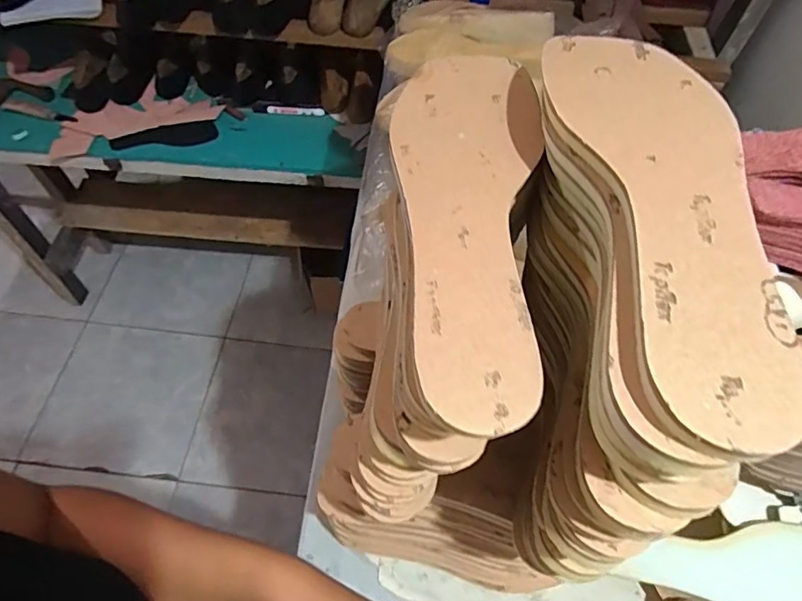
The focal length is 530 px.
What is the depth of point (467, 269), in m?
0.26
